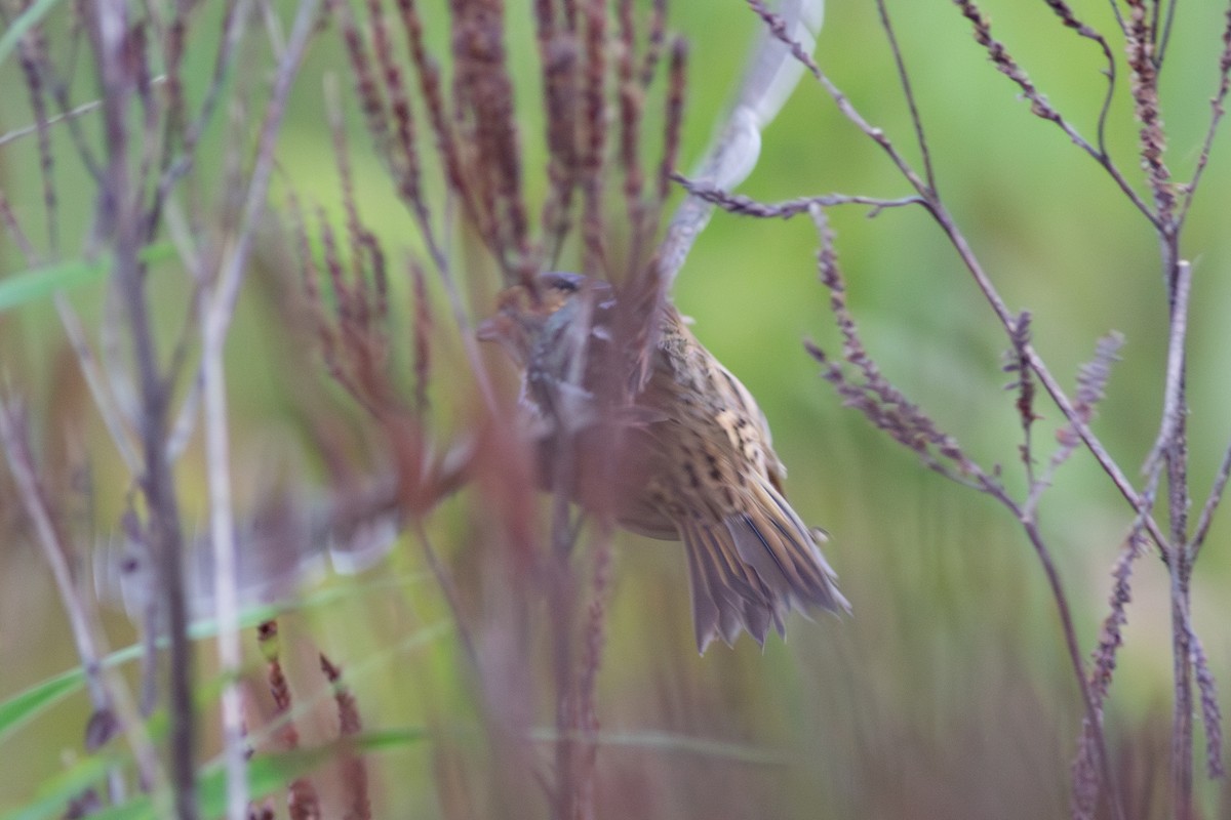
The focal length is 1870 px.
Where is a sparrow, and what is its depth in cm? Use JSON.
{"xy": [664, 452], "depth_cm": 51.4}
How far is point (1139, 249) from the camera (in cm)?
71.1
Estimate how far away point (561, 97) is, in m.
0.350
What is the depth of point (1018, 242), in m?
0.725
